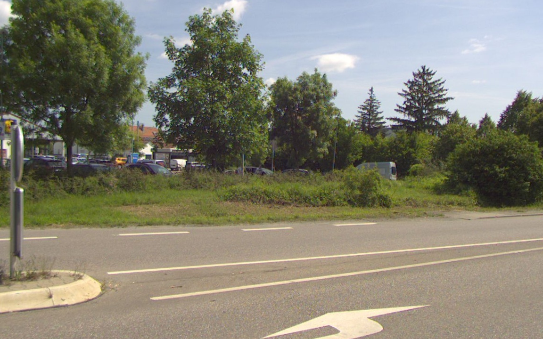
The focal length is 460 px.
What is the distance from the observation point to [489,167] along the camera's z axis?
2873cm

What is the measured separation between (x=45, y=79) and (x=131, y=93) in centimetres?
304

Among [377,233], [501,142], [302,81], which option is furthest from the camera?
[302,81]

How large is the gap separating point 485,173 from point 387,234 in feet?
69.8

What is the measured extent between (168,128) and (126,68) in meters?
7.04

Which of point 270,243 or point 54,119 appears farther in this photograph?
point 54,119

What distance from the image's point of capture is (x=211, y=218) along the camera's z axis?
13185mm

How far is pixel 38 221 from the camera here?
11598 mm

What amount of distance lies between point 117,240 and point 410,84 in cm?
7287

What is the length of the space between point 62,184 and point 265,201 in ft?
25.2

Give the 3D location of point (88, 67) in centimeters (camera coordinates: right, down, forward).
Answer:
(-658, -354, 1630)

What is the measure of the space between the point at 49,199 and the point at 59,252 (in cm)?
742

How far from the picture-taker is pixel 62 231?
10.2 m

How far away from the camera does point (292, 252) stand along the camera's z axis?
8.43m

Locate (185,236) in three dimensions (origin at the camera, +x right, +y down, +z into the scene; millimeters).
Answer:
(-1919, 1430, 10206)

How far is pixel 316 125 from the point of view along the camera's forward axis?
1309 inches

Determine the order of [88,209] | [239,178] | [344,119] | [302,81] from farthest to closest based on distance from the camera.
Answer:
[344,119]
[302,81]
[239,178]
[88,209]

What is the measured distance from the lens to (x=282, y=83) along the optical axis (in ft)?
106

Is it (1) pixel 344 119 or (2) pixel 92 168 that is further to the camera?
(1) pixel 344 119

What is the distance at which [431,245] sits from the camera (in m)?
9.54

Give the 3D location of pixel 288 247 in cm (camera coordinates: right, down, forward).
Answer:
(31, 143, 882)

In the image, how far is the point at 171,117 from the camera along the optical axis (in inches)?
942

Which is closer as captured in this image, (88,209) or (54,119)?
(88,209)
